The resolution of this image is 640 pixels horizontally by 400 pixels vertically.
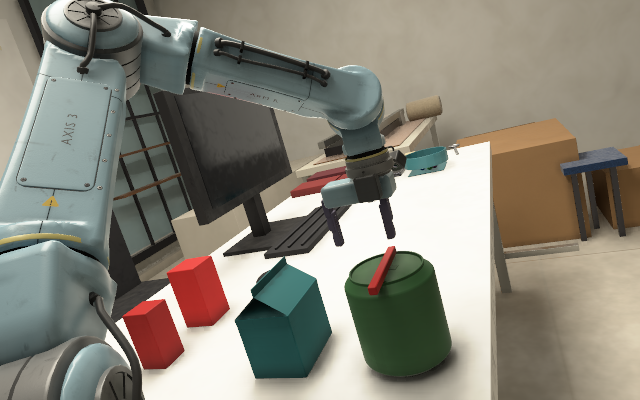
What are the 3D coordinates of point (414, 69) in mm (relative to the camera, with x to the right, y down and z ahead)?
(948, -1310, 4512)

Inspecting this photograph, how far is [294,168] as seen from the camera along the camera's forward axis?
422.3 cm

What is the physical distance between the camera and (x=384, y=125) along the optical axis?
337.0 cm

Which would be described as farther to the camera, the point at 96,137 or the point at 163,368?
the point at 163,368

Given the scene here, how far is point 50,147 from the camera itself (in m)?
0.386

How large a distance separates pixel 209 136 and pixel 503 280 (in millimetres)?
1670

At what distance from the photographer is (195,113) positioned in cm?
132.6

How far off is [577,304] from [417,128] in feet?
6.097

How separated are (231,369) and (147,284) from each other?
161.6 centimetres

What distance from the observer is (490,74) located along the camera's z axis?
4293 millimetres

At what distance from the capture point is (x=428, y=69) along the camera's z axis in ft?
14.658

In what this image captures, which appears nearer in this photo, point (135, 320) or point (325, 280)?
point (135, 320)

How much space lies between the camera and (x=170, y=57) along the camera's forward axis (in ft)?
1.708

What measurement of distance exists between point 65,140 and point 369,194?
0.368 meters

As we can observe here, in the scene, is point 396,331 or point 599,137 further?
point 599,137

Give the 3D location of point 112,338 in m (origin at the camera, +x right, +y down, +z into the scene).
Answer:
(-0.506, 0.337, 1.096)

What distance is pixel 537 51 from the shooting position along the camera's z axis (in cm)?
410.6

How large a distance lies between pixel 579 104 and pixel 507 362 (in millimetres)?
3228

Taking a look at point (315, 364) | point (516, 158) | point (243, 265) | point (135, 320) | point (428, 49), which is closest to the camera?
point (315, 364)

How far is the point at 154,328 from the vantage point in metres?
0.858

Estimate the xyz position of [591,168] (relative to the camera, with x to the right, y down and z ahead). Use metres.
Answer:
(1.452, -0.169, 2.405)

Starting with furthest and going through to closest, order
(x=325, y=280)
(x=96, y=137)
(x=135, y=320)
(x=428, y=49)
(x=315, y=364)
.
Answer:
(x=428, y=49)
(x=325, y=280)
(x=135, y=320)
(x=315, y=364)
(x=96, y=137)

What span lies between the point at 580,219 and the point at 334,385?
240.7 cm
